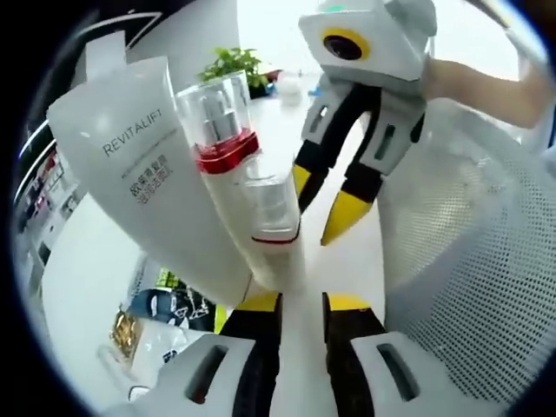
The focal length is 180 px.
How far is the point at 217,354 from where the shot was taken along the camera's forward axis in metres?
0.05

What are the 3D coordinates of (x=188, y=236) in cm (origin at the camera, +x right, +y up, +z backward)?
(-4.8, -1.0, -7.3)

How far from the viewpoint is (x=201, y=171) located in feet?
0.28

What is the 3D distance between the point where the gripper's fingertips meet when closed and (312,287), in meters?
0.05

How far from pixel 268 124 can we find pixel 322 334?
529 millimetres

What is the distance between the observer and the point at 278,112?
1.981 ft

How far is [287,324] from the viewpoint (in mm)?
139

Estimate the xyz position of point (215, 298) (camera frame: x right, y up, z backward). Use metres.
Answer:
(-0.052, -0.056, -0.104)

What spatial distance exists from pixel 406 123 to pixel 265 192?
0.312ft

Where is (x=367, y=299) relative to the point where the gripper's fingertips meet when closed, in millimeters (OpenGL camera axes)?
(68, -28, -23)

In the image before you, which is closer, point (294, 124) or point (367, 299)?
point (367, 299)

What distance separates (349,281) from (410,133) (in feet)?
0.45

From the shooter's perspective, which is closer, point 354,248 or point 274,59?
point 354,248

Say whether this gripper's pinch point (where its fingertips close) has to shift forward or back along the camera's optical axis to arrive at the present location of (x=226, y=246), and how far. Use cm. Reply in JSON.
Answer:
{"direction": "back", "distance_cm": 2.0}

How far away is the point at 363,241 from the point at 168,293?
0.23m

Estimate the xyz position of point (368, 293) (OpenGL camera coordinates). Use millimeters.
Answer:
(69, -74, -152)

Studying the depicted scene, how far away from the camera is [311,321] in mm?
140

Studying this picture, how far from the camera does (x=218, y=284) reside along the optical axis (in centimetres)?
10.1

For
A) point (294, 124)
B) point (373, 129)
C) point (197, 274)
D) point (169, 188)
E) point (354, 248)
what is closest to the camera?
point (169, 188)

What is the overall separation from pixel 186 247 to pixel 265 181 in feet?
0.15

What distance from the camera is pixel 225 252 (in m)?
0.10

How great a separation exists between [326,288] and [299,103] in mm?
758

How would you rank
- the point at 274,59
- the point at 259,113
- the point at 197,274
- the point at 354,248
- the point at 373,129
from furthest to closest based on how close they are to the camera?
the point at 274,59 > the point at 259,113 > the point at 354,248 > the point at 373,129 > the point at 197,274

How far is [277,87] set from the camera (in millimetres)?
641

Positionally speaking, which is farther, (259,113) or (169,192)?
(259,113)

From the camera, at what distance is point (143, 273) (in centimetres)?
17.1

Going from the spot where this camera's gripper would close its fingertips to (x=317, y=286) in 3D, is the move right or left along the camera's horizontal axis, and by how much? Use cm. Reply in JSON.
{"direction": "right", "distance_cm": 2.3}
